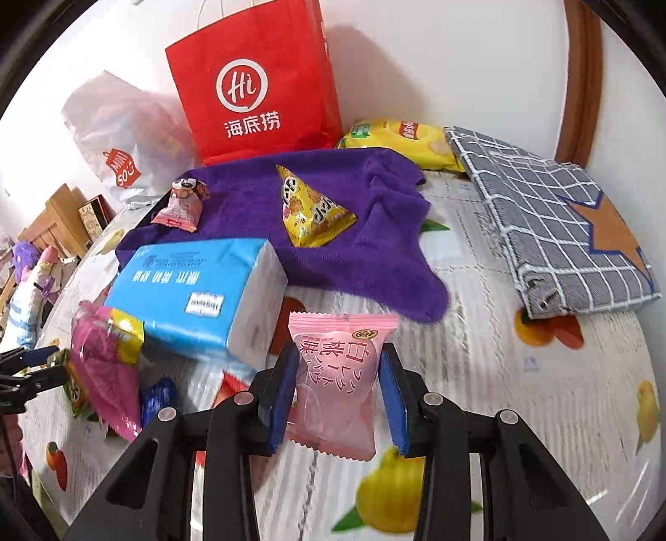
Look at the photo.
In this picture, how far from the camera is pixel (506, 253)? [mm]
200 mm
How much is the distance from pixel (245, 186) to pixel (489, 368)? [mm]
375 mm
Is pixel (357, 490) further back in the scene than pixel (489, 368)? (Y/N)
N
